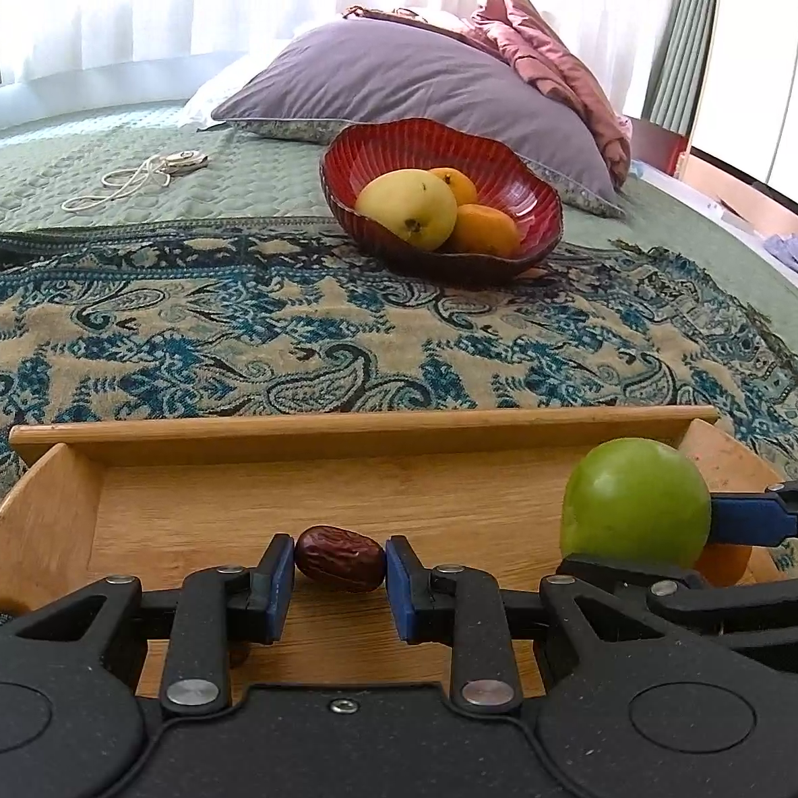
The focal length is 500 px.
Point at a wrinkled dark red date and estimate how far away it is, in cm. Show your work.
Position in the image: (339, 569)
Edges: (333, 586), (348, 530)
Apparent size = sqrt((348 - 333)^2 + (586 - 530)^2) = 58 px
Actual size ≈ 1.8 cm
Distance from the camera = focal length * actual size / apparent size = 500 * 1.8 / 58 = 15.5 cm
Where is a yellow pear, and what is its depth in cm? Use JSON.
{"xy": [406, 205], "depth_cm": 34.0}
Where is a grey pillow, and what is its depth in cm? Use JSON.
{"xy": [413, 81], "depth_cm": 65.0}
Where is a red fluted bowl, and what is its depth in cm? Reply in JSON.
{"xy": [531, 195], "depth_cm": 40.9}
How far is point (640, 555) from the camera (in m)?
0.134
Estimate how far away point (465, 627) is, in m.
0.078
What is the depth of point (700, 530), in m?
0.133
